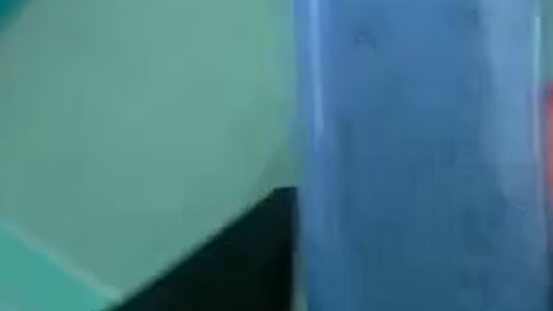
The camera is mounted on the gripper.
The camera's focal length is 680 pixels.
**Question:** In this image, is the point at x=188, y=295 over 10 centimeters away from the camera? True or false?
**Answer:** False.

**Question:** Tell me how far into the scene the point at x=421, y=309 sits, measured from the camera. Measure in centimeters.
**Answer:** 7.5

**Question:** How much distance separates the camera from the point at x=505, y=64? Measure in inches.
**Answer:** 2.8

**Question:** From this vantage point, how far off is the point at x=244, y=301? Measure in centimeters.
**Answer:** 7.1

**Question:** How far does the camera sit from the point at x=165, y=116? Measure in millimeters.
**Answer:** 222

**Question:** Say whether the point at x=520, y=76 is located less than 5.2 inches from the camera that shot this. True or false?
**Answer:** True.

